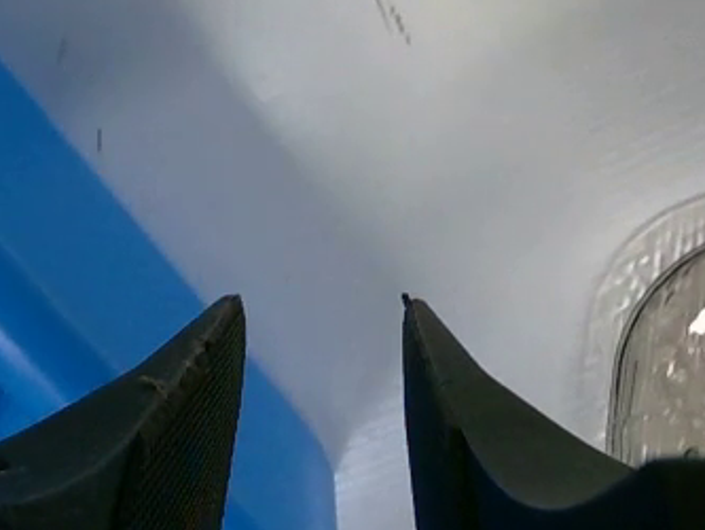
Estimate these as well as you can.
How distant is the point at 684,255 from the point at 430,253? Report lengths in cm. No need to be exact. Approximately 9 cm
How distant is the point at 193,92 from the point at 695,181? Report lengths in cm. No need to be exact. Approximately 18 cm
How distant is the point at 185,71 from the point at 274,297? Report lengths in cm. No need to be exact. Approximately 9 cm
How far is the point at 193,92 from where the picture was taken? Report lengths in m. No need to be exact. Approximately 0.30 m
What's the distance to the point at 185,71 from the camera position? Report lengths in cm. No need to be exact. Approximately 30 cm
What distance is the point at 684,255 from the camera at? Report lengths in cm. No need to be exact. Approximately 29 cm
